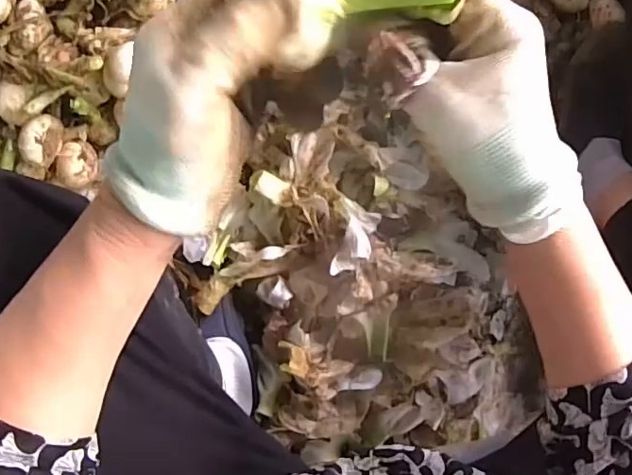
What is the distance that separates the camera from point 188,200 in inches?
9.41

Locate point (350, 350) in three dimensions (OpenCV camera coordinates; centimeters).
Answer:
(3.4, 11.4, 58.7)

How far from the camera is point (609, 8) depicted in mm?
562

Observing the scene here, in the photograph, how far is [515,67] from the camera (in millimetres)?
221

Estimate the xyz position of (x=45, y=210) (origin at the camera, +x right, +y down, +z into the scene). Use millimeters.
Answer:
(-149, -16, 297)

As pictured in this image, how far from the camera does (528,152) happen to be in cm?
22.9

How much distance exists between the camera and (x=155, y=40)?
8.76 inches

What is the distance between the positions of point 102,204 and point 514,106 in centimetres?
17.6

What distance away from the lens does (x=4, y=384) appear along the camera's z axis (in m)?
0.239

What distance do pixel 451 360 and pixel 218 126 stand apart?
442 millimetres

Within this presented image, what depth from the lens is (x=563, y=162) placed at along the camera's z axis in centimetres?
24.1

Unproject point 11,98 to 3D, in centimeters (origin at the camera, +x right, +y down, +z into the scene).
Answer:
(-33.4, -15.2, 56.1)

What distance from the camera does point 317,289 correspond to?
58.2 cm

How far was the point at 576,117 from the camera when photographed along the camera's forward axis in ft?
1.931
